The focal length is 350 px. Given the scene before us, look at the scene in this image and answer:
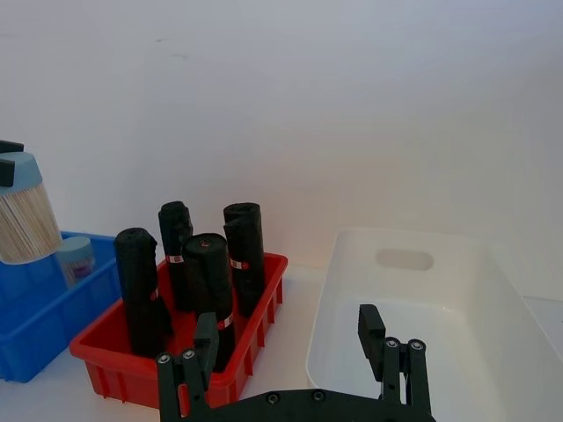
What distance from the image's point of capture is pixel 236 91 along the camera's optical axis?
546mm

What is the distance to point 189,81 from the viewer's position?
1.839 feet

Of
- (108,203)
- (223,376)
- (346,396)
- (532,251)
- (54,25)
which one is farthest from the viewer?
(108,203)

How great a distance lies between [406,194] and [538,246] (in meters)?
0.204

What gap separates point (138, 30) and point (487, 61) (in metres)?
0.516

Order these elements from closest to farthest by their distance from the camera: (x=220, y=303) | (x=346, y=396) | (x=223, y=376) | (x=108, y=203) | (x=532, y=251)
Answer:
(x=346, y=396) < (x=223, y=376) < (x=220, y=303) < (x=532, y=251) < (x=108, y=203)

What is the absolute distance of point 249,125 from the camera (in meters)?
0.560

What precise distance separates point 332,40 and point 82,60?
43.6 cm

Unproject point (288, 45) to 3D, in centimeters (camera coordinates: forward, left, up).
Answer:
(50.0, -1.2, 24.1)

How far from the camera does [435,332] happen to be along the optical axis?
45.6 cm

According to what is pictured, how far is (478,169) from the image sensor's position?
0.490 metres

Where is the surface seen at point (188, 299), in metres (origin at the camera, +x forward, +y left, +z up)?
(0.500, 0.132, -0.127)

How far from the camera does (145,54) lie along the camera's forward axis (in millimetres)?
565

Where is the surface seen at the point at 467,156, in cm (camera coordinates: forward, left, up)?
(48.8, -26.6, 7.7)

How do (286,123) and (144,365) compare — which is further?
(286,123)

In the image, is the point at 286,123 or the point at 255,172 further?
the point at 255,172

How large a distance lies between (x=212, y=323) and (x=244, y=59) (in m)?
0.464

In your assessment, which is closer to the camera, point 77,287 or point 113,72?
point 77,287

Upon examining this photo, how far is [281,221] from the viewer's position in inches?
24.01

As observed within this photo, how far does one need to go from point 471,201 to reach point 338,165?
0.202 metres

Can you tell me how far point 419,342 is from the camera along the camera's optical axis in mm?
141

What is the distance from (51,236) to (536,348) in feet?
1.400

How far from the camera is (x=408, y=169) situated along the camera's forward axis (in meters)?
0.516
